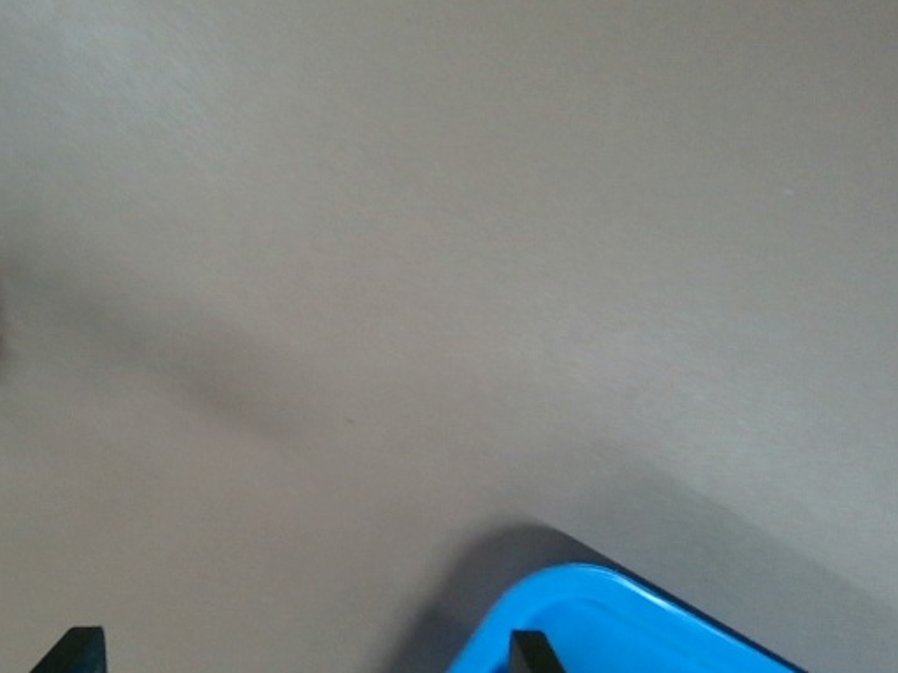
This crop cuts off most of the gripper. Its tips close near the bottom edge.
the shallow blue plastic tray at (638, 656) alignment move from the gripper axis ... Right: 14.1 cm, then down: 6.2 cm.
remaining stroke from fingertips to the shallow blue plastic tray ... 13.8 cm.
